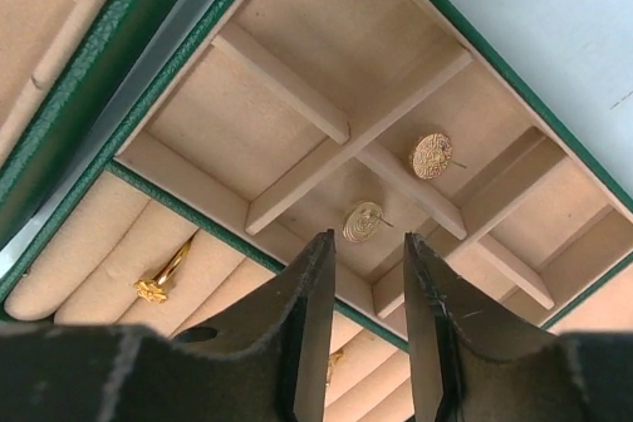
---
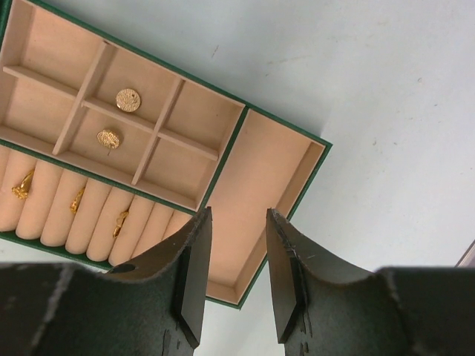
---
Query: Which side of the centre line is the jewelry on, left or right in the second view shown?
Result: left
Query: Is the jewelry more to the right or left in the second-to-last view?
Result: right
